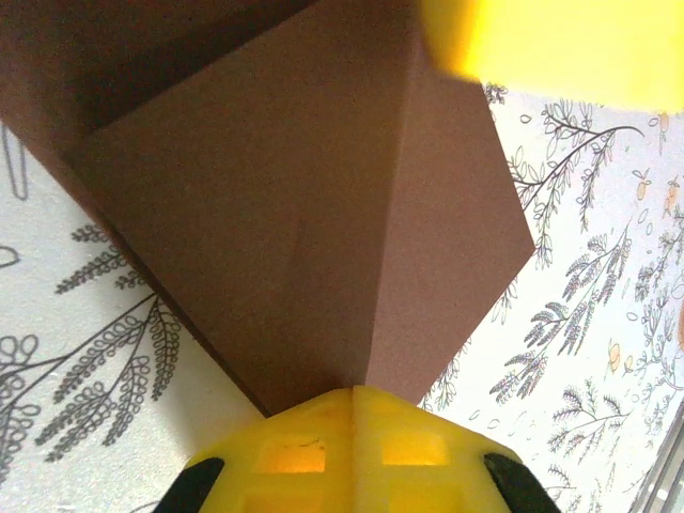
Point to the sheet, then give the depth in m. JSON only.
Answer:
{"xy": [299, 236], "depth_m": 0.081}

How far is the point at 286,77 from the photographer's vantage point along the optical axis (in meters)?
0.076

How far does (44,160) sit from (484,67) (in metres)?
0.066

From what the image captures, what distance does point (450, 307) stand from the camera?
0.112 m

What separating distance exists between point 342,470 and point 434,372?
0.187 ft

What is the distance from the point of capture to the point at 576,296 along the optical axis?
15.8 centimetres

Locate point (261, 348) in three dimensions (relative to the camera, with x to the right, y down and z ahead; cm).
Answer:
(-1.6, 1.7, 7.9)

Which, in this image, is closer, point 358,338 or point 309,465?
point 309,465

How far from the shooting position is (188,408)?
0.074 metres

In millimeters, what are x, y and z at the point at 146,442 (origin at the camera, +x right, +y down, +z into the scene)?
(-34, 32, 70)

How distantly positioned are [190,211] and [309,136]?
0.088 ft

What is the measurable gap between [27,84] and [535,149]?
12.7cm

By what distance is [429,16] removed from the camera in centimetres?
6.8

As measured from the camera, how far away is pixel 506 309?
0.130m

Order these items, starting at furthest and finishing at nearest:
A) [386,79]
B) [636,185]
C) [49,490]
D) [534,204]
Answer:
1. [636,185]
2. [534,204]
3. [386,79]
4. [49,490]

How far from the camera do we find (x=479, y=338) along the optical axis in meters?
0.123

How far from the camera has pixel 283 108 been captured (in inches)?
3.00

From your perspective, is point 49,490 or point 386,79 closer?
point 49,490
